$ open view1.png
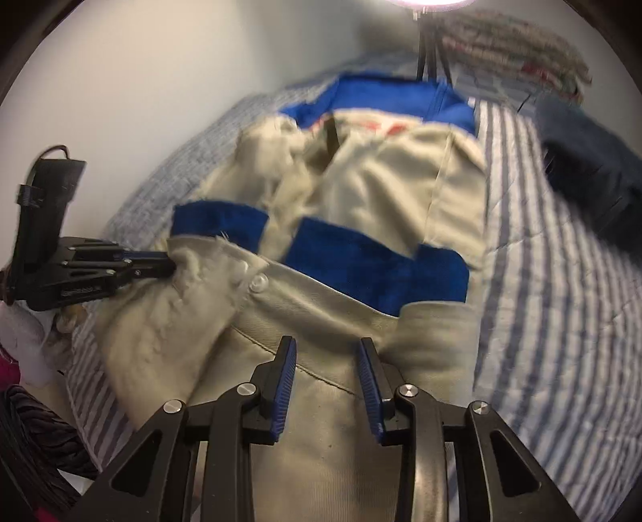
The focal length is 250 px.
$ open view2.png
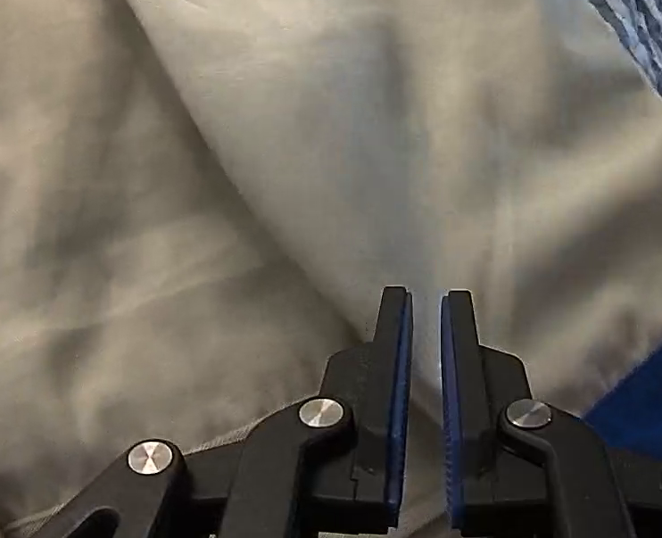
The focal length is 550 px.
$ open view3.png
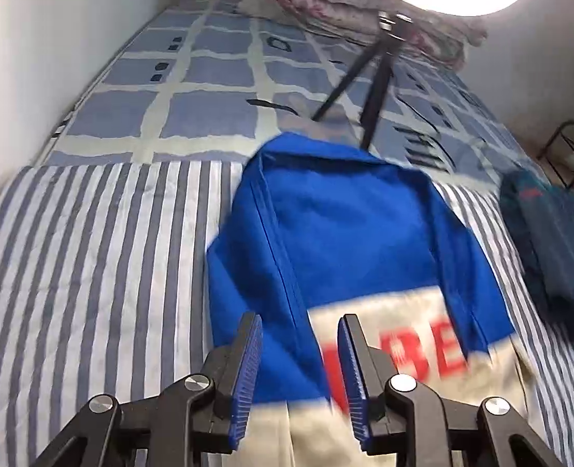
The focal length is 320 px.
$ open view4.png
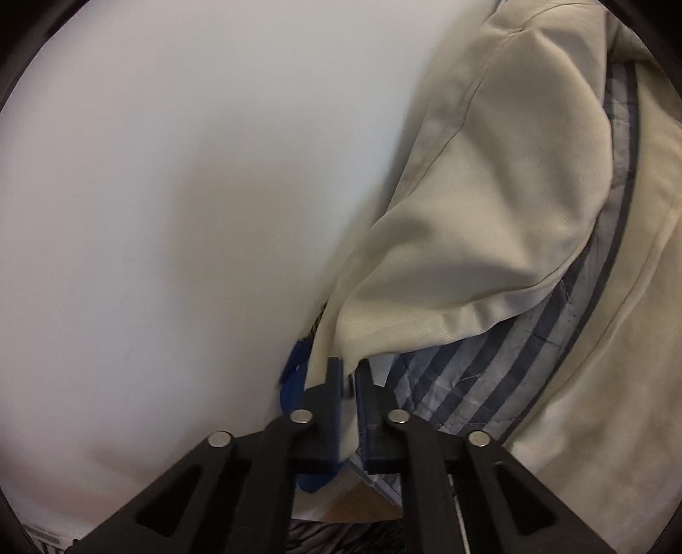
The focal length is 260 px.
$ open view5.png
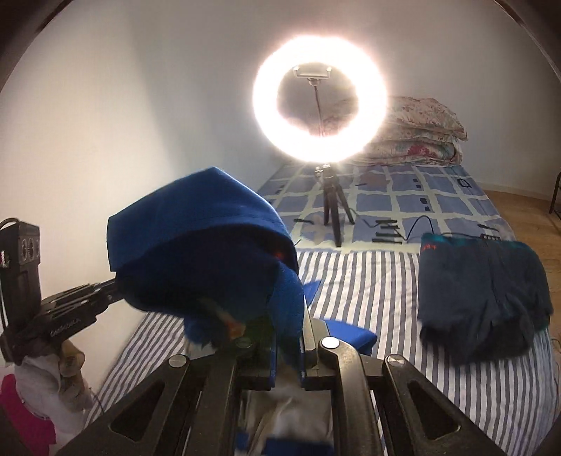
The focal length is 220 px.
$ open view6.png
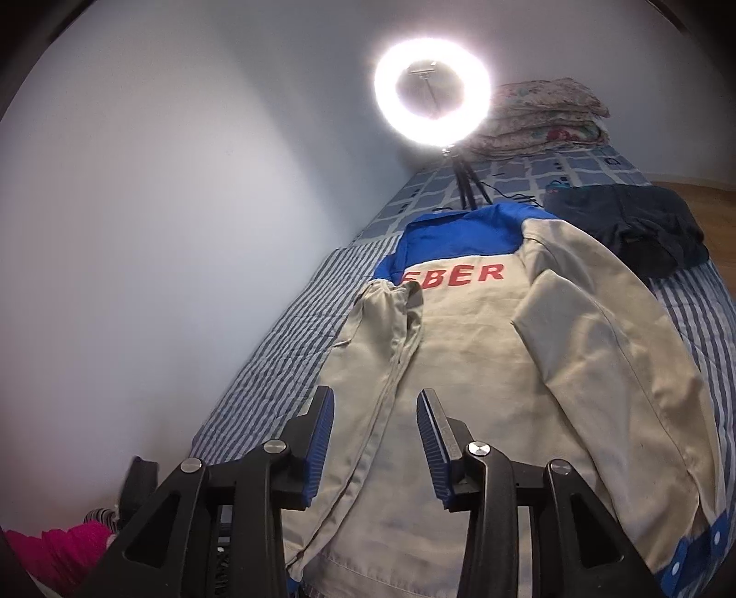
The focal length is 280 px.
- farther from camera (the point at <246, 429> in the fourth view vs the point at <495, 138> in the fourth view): the point at <246, 429> in the fourth view
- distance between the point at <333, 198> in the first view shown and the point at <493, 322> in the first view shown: 14 cm
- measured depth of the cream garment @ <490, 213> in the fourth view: 12 cm
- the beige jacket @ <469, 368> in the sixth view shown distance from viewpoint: 33 cm
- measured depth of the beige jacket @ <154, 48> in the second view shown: 17 cm
